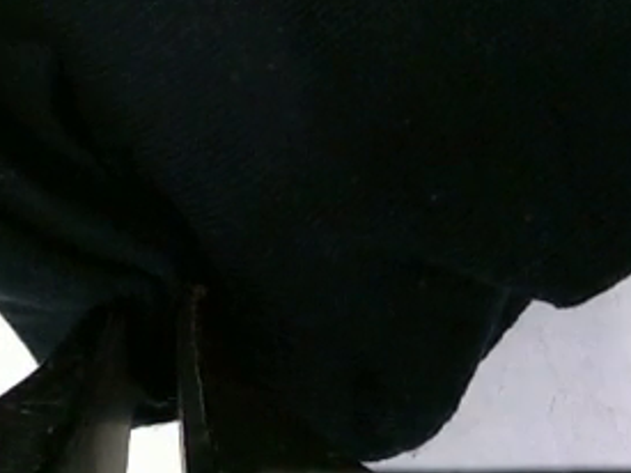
Camera-to-pixel (595, 402) range?
15.3 cm
From the camera's point of view, is pixel (115, 396) more than 30 cm away?
no
What is the distance between the camera and pixel (63, 345)?
11.4 cm
